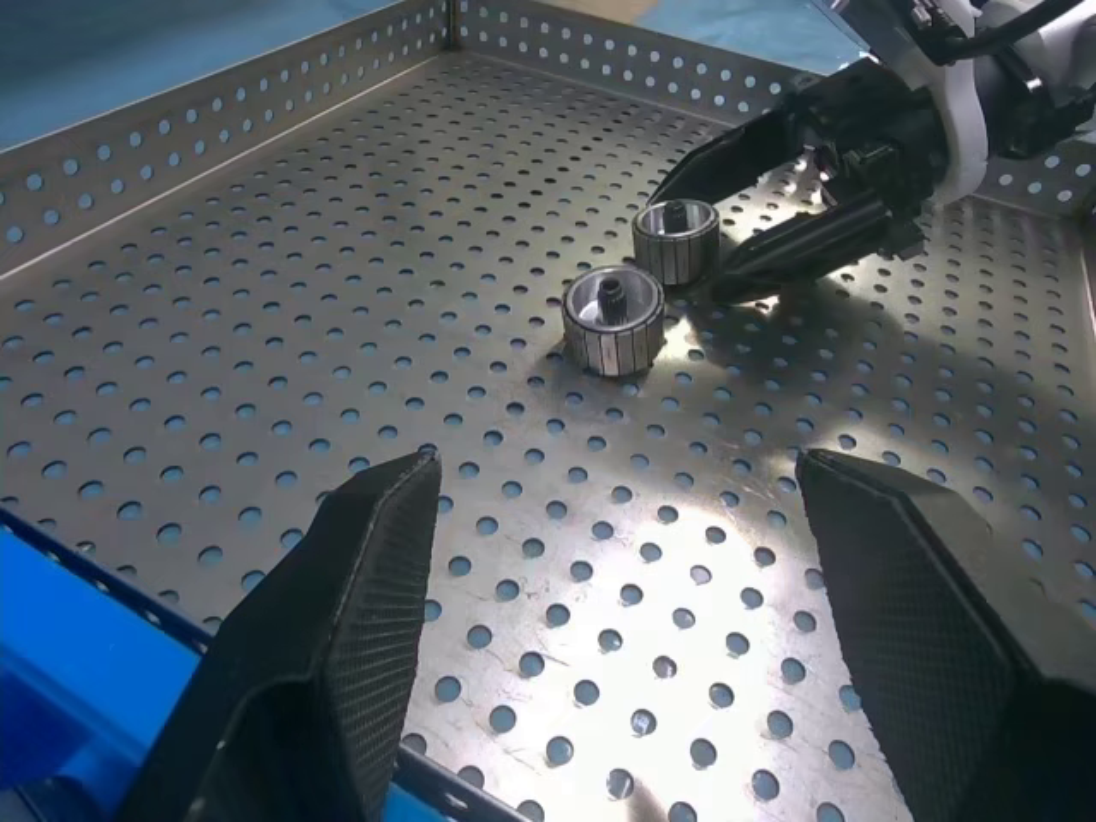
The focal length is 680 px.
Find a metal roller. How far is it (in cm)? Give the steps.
Location: (613, 307)
Opposite edges: (613, 266), (613, 375)
Size in pixels = 375 - 266 = 109 px
Actual size ≈ 4.1 cm
Depth = focal length * actual size / size in pixels = 680 * 4.1 / 109 = 25.6 cm
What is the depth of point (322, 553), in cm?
7.3
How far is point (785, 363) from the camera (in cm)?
25.9
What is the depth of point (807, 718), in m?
0.165
